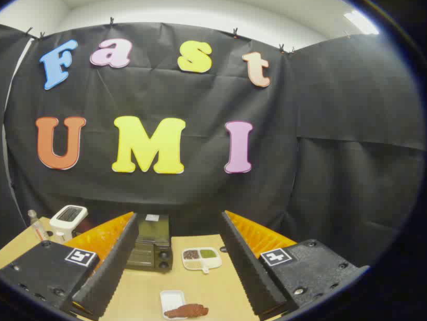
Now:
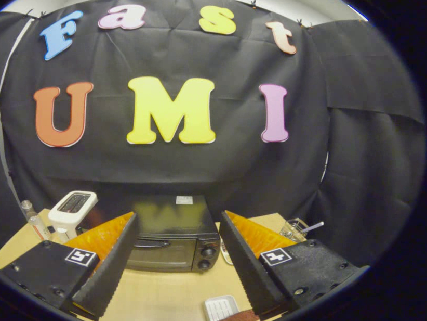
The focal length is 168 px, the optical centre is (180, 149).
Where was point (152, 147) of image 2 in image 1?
[132, 175]
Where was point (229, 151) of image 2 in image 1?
[196, 180]
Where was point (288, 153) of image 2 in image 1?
[253, 180]
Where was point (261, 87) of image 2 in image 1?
[227, 124]
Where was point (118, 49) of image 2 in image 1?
[106, 88]
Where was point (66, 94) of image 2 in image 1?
[63, 125]
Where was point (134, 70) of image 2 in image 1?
[119, 108]
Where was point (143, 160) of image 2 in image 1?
[125, 184]
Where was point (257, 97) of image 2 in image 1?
[223, 133]
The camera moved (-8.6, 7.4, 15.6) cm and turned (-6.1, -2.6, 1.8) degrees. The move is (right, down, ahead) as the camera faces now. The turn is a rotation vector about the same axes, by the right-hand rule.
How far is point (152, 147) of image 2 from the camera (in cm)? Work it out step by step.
Match in image 1: (132, 175)
Lens distortion: too large to triangulate
Estimated depth ≈ 65.3 cm
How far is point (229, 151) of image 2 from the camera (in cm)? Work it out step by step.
Match in image 1: (196, 180)
Lens distortion: too large to triangulate
Estimated depth ≈ 68.1 cm
